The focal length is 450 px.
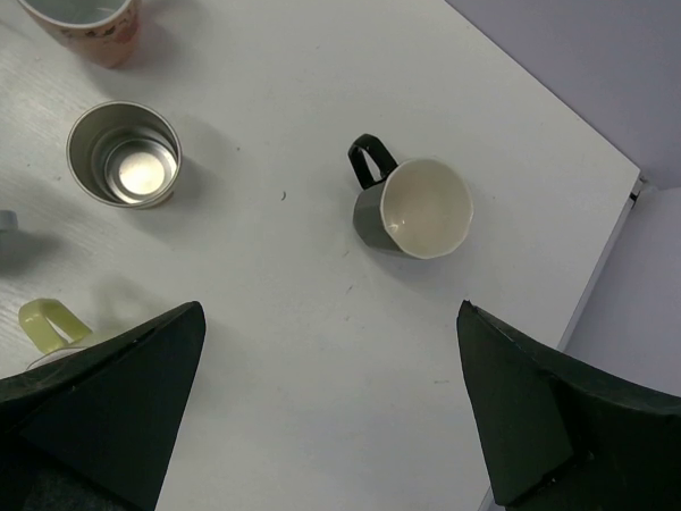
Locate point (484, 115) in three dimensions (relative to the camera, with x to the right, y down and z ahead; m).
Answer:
(0.163, -0.159, 0.504)

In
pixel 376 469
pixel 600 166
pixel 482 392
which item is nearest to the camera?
pixel 482 392

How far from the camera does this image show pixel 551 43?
1.539 ft

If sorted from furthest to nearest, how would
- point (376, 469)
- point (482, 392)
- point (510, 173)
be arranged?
1. point (510, 173)
2. point (376, 469)
3. point (482, 392)

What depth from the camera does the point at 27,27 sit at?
0.379 meters

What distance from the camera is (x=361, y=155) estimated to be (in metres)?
0.402

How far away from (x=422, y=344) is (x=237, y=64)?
34.3 cm

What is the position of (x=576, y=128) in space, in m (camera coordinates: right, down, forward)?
(0.289, -0.155, 0.541)

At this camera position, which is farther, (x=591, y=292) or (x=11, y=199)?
(x=591, y=292)

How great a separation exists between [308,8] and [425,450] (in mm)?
481

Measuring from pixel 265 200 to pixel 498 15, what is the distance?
316mm

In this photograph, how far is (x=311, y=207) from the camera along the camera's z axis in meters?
0.450

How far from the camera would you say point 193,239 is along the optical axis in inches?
16.48

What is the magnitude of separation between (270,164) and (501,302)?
11.89 inches

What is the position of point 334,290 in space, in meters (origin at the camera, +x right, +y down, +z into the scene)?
(-0.006, 0.035, 0.457)

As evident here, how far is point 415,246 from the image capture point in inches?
14.58

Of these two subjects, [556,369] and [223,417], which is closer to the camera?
[556,369]

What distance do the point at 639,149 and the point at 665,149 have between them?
0.028m

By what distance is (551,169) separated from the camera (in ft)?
1.745

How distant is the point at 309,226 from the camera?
0.449 m

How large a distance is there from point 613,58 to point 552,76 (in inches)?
2.88

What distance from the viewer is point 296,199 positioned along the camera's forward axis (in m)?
0.446

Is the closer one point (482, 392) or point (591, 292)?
point (482, 392)
